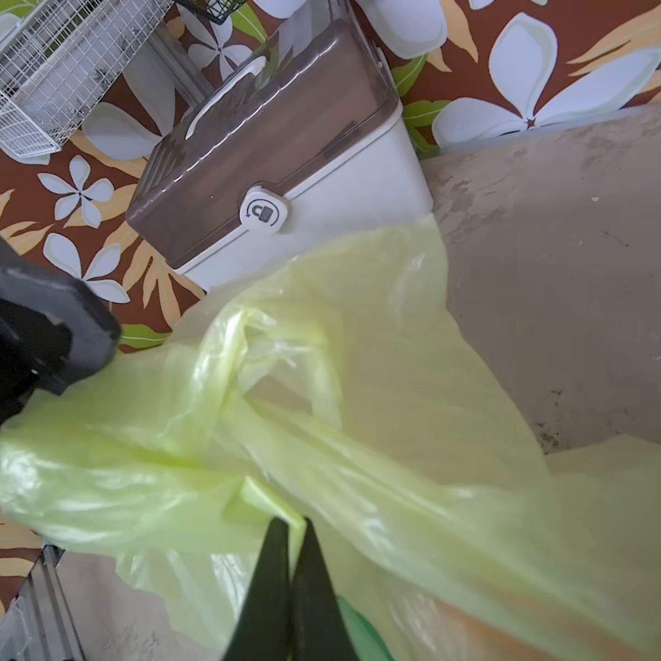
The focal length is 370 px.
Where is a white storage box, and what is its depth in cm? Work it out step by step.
Pixel: (290, 166)
Endpoints: (138, 185), (398, 97)
Size in the image = √((398 − 138)² + (185 − 97)²) = 274 px
Real size ≈ 30.9 cm
Distance = focal length × real size ÷ size in the image = 370 × 30.9 ÷ 274 = 41.7 cm
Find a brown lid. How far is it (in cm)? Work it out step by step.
Pixel: (297, 111)
Endpoints: (132, 227), (368, 44)
Size in the image = √((368 − 132)² + (227 − 44)²) = 299 px
Real size ≈ 30.4 cm
Distance = focal length × real size ÷ size in the image = 370 × 30.4 ÷ 299 = 37.6 cm
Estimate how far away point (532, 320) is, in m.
0.314
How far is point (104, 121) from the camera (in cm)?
58.0
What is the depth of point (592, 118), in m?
0.393
